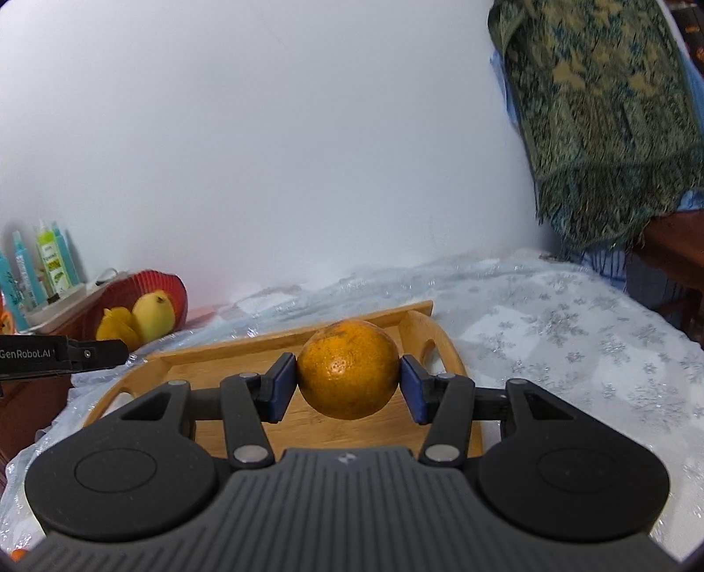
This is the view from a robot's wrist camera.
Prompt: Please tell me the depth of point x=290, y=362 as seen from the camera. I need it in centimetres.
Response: The depth is 13.0 cm.

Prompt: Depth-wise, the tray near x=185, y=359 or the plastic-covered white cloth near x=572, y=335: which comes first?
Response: I'd say the plastic-covered white cloth.

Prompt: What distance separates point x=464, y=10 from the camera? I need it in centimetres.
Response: Around 46.4 cm.

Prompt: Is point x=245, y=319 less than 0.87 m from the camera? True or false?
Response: True

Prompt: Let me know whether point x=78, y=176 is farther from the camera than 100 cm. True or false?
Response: False

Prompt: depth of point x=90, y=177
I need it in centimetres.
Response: It's about 59.6 cm away.

